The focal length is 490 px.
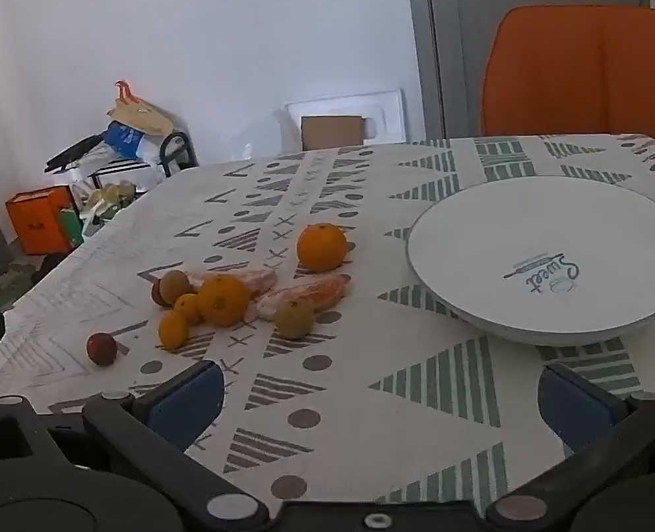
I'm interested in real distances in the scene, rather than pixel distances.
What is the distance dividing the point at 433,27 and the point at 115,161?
143.7cm

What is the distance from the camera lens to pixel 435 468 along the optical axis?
0.761 ft

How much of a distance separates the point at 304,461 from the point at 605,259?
0.260 meters

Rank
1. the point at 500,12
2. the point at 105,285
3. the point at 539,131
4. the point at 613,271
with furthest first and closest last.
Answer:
the point at 500,12
the point at 539,131
the point at 105,285
the point at 613,271

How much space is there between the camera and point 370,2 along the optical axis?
1.610 meters

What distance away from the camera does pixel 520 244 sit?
0.373 meters

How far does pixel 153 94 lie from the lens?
2.000 meters

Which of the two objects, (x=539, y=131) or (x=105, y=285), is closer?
(x=105, y=285)

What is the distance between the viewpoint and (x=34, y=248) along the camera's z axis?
8.083 feet

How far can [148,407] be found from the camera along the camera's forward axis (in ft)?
0.328

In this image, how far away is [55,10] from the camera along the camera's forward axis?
72.84 inches

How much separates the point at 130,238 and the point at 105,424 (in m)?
0.514

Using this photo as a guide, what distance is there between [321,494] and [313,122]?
69.70 inches

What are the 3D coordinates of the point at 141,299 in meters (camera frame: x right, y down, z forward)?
(-0.171, 0.031, 0.429)

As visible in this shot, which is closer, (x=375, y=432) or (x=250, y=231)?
(x=375, y=432)

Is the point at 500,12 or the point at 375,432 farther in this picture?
the point at 500,12

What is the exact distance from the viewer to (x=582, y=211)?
0.368m

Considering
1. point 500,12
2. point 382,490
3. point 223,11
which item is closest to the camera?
point 382,490

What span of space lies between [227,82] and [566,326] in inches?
74.35

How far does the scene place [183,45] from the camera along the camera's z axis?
72.96 inches

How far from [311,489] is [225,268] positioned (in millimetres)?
250

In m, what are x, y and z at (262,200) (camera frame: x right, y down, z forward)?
(-0.076, -0.075, 0.563)

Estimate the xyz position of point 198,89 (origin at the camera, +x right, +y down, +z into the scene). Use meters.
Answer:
(-0.557, -0.735, 1.948)
